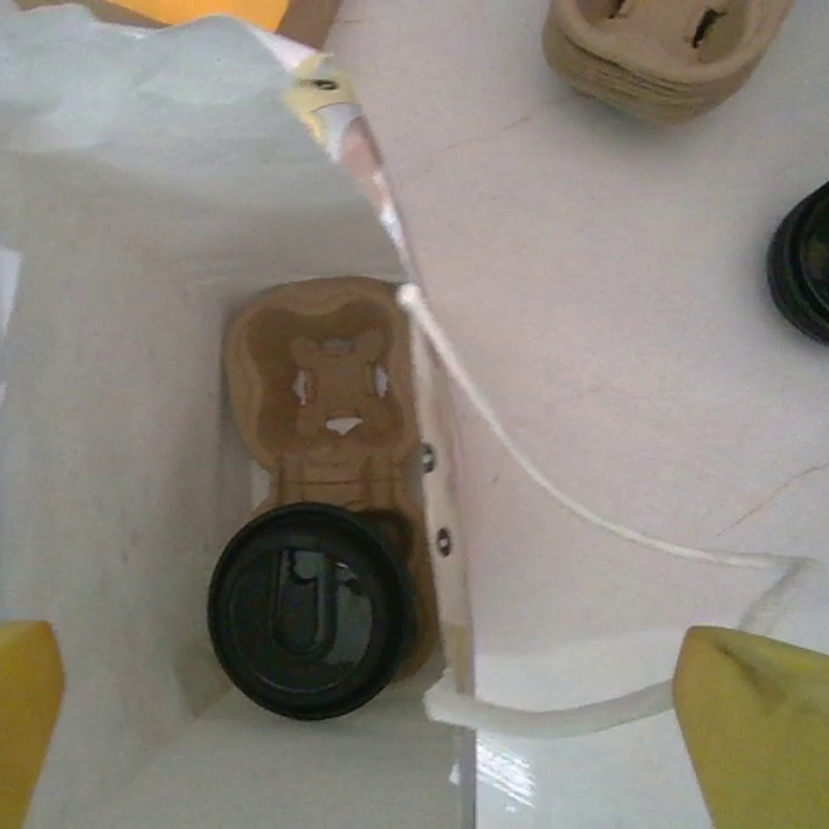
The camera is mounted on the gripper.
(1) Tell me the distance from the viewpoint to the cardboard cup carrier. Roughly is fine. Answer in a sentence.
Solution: Its depth is about 404 millimeters.
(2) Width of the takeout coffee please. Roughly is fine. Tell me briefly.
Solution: Probably around 87 millimeters.
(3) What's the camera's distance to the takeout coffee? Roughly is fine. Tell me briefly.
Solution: Close to 277 millimeters.
